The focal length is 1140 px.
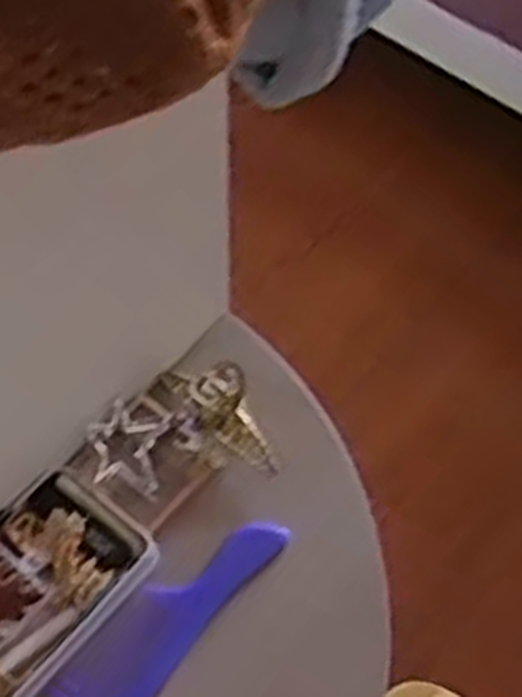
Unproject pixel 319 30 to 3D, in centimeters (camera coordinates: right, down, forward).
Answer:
(2.0, -11.2, 42.1)

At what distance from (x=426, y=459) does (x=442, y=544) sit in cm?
20.4

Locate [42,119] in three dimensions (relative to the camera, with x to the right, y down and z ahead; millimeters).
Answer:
(-47, -49, 245)

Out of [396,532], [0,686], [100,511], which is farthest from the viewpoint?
[396,532]

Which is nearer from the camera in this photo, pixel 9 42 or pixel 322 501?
pixel 9 42

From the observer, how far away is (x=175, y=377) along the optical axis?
2.685ft

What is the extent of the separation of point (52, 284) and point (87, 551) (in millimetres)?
183

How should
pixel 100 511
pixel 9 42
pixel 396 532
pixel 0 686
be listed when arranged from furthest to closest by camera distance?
pixel 396 532
pixel 100 511
pixel 0 686
pixel 9 42

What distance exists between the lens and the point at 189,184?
740 mm

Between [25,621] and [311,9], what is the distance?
46.1 cm

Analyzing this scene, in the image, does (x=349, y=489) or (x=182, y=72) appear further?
(x=349, y=489)

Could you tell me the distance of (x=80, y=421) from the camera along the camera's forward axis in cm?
82.5

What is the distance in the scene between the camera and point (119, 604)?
722mm

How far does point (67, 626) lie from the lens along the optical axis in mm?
709

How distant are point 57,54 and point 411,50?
1620 mm

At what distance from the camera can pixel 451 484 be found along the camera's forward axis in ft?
7.21

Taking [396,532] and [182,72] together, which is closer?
[182,72]

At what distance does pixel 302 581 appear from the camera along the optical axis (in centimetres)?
75.7

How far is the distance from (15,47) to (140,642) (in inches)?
21.64

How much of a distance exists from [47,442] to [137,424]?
0.08m

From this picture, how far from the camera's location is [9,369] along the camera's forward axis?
794 millimetres

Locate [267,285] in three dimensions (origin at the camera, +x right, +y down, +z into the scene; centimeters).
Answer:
(1.0, -11.2, 212.2)

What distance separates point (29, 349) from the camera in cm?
79.4
